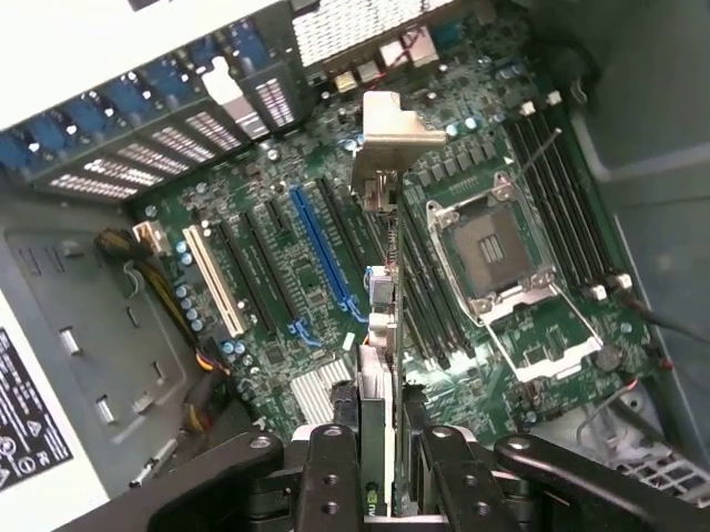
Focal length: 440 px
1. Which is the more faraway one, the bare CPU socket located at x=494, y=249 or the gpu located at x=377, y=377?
bare CPU socket
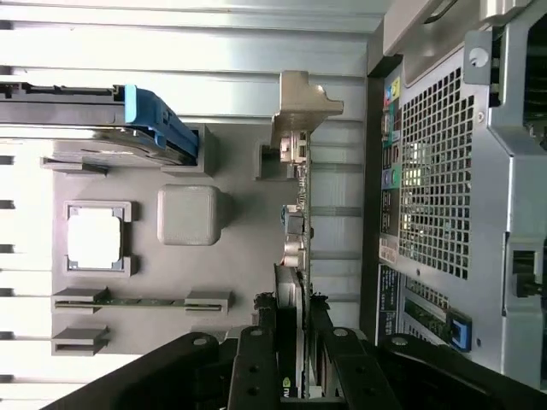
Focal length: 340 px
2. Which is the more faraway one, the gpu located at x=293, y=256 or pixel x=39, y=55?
pixel x=39, y=55
